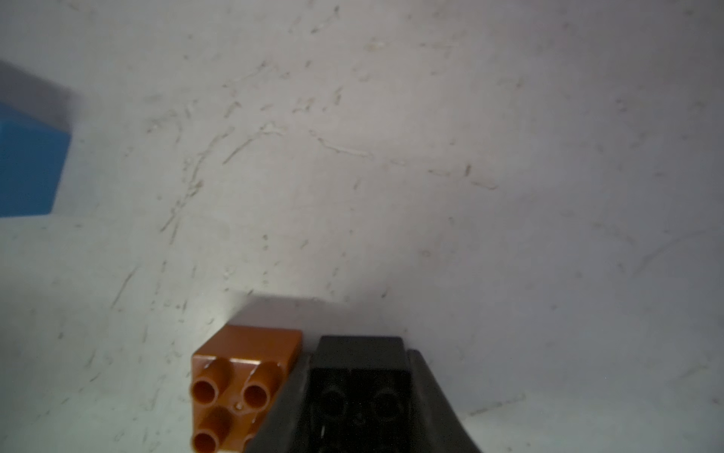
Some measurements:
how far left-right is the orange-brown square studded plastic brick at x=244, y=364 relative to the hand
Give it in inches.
Close to 1.5in to the left.
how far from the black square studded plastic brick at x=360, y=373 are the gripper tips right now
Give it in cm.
1.8cm.
